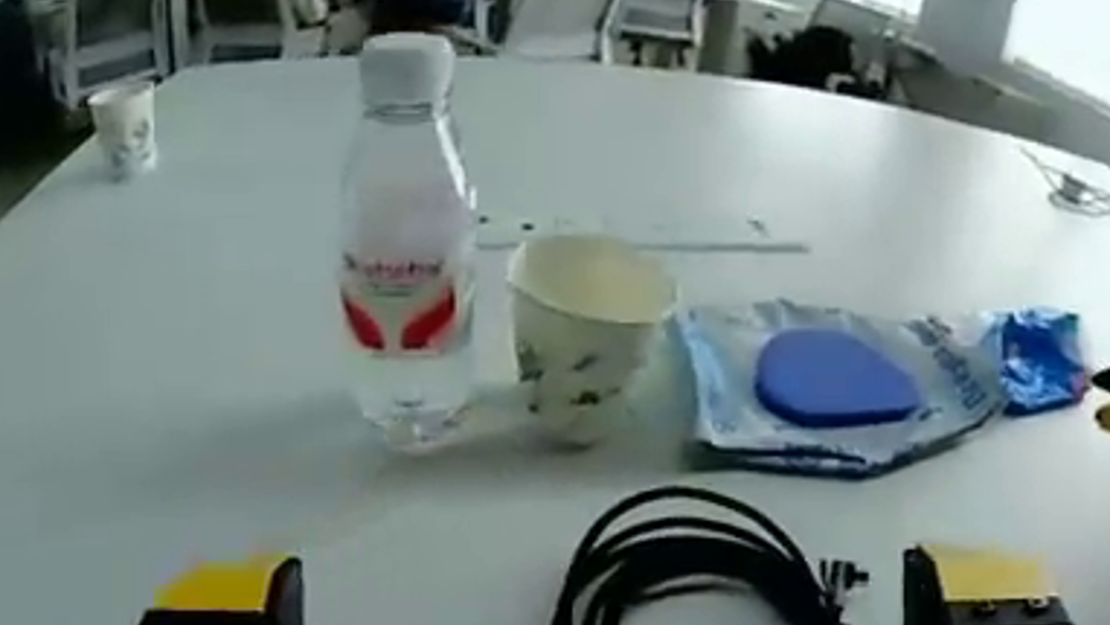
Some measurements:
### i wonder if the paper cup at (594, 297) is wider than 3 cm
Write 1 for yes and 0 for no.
1

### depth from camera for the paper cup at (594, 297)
28.5 cm

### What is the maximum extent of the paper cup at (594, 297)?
9.6 cm

